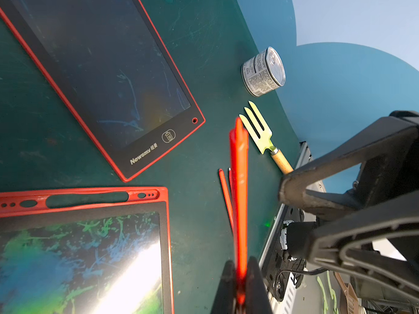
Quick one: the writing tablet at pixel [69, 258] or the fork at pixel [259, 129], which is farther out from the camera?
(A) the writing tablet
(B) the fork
(B) the fork
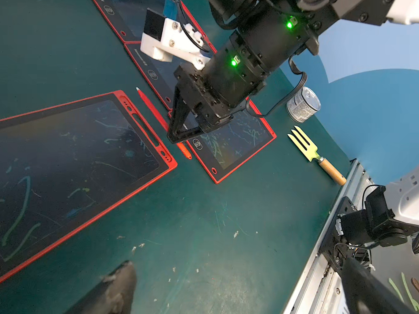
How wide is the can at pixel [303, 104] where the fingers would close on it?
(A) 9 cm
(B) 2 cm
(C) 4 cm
(A) 9 cm
